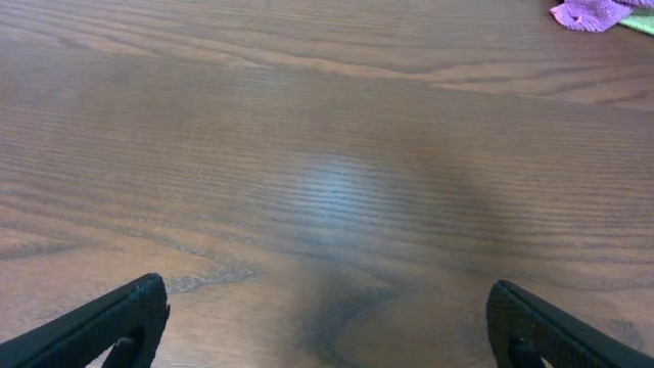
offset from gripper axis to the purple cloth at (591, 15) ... Right by 26 cm, then up by 9 cm
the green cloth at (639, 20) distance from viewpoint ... 33 cm
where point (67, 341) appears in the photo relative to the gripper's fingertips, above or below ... Below
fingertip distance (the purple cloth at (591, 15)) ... 41 cm
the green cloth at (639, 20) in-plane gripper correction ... Right by 31 cm, then up by 8 cm
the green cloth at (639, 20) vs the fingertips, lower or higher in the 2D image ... Higher
